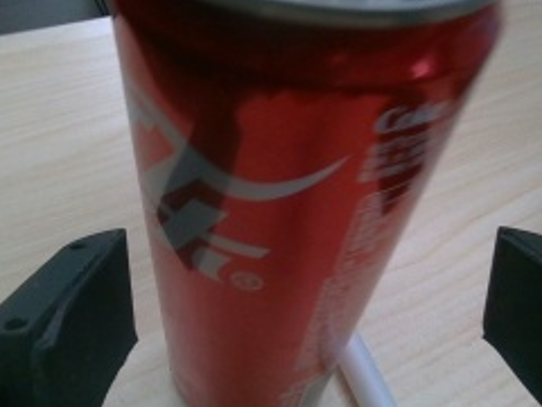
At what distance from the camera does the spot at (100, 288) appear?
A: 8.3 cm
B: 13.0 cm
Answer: A
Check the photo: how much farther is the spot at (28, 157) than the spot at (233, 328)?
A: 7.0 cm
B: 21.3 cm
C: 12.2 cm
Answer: C
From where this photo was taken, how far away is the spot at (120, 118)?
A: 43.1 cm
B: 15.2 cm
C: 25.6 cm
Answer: C
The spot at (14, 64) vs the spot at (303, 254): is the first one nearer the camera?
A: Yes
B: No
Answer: B
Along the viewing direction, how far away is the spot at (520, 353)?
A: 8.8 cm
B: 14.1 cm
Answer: A
